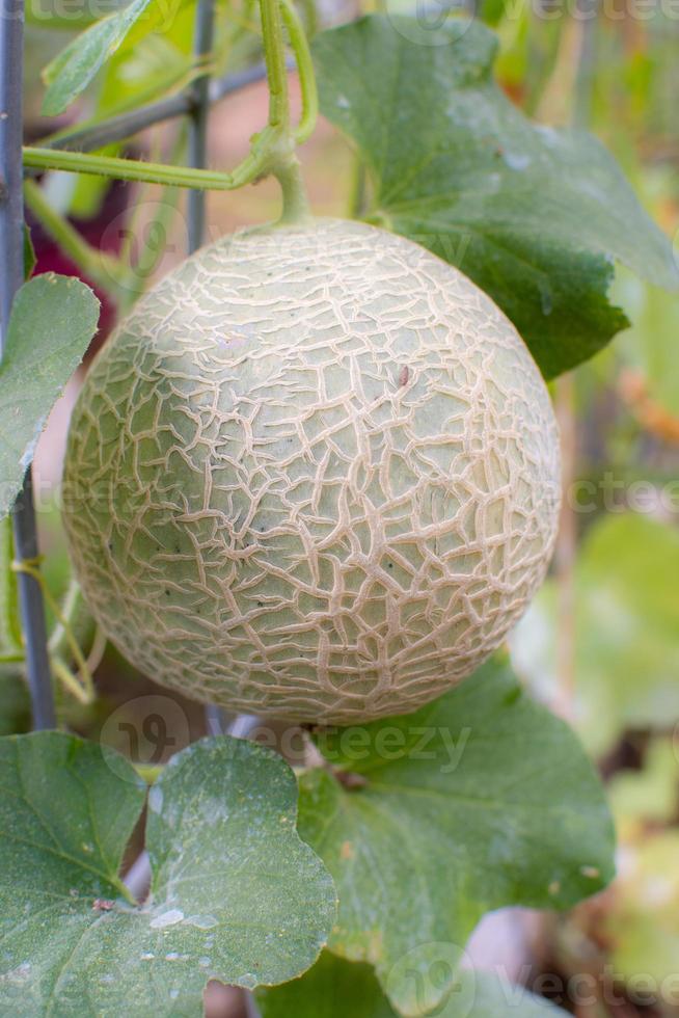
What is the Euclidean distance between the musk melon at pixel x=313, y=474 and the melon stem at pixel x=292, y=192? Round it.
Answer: Roughly 10 cm in a straight line.
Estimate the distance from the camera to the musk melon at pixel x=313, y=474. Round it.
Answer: 41 cm.
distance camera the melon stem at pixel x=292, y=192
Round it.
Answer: Approximately 47 cm.
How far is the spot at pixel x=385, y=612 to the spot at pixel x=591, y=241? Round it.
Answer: Somewhere around 16 cm.
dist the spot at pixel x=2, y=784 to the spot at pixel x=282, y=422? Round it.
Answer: Close to 13 cm.
